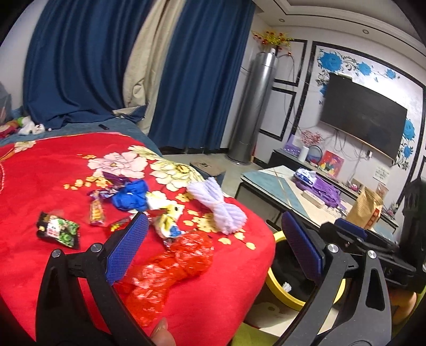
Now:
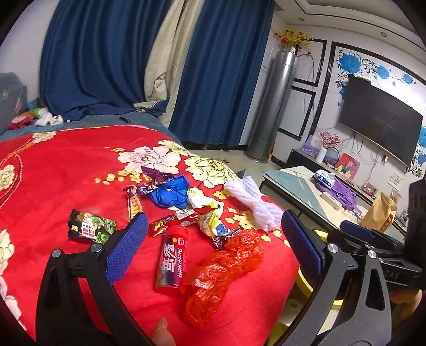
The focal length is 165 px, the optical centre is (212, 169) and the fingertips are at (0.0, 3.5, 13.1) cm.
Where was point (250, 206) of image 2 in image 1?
[211, 208]
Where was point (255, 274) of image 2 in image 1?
[210, 277]
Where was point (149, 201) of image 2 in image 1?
[111, 205]
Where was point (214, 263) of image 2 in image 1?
[152, 264]
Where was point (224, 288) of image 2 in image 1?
[165, 288]
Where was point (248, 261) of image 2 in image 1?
[190, 264]
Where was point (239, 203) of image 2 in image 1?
[201, 205]
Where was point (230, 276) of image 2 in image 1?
[170, 277]
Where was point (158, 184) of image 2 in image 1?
[118, 188]
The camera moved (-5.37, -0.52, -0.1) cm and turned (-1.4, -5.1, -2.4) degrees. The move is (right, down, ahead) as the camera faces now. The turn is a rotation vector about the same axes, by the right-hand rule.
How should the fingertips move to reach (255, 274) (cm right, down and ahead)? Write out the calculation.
Same point in image 1: (210, 277)
Lens distortion: too large to triangulate
Depth ≈ 19.2 cm
Right of the camera ≈ 6.1 cm
Down from the camera ≈ 14.8 cm
Offset = (right, down, depth) − fingertips = (6.1, 14.8, 19.2) − (0.0, 3.5, 13.1) = (6.1, 11.3, 6.1) cm
Is that point where the fingertips would close? no
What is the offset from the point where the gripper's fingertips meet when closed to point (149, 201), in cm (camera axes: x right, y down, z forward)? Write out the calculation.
Same point in image 1: (111, 205)
Lens distortion: too large to triangulate
Depth ≈ 27.8 cm
Right of the camera ≈ -11.5 cm
Down from the camera ≈ 5.8 cm
Offset = (right, down, depth) − fingertips = (-11.5, 5.8, 27.8) − (0.0, 3.5, 13.1) = (-11.5, 2.3, 14.7) cm
Is that point where the fingertips would close? no
